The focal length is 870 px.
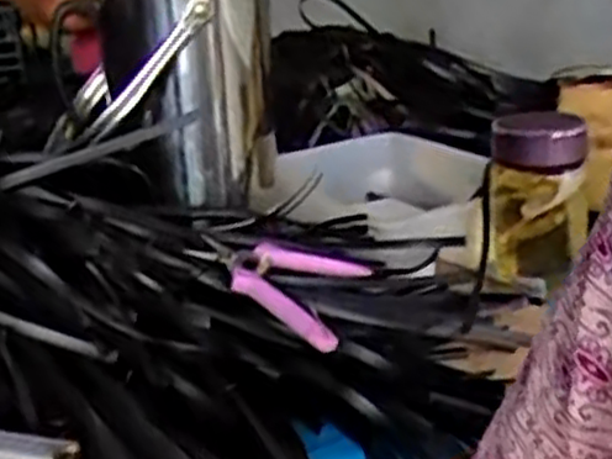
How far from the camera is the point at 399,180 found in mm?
1025

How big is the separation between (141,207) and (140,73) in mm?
115

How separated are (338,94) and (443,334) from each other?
0.53 meters

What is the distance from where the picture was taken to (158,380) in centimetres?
55.1

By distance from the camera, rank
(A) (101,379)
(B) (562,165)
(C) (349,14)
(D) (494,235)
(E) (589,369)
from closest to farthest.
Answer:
(E) (589,369)
(A) (101,379)
(B) (562,165)
(D) (494,235)
(C) (349,14)

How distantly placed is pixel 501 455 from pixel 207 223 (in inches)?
18.17

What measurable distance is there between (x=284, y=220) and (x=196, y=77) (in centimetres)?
15.3

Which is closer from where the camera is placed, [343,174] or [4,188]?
[4,188]

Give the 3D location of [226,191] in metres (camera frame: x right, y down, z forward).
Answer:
(-0.075, -0.036, 0.820)

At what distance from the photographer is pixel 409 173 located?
40.87 inches

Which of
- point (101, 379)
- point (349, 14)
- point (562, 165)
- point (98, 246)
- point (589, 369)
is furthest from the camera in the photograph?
point (349, 14)

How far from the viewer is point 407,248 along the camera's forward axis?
2.449 ft

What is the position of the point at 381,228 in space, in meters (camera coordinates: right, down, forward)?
(0.065, -0.001, 0.742)

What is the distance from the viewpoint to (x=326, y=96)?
3.656 ft

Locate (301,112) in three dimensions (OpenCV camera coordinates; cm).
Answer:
(-0.6, -14.9, 111.4)

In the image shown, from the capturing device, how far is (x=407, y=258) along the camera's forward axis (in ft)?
2.44

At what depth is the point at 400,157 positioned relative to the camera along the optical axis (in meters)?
1.05

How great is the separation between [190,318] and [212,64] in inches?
8.88

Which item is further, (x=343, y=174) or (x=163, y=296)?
(x=343, y=174)

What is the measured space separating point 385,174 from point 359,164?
0.118ft

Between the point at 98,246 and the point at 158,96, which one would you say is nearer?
the point at 98,246

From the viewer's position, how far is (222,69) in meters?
0.71

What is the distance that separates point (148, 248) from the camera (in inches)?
25.40
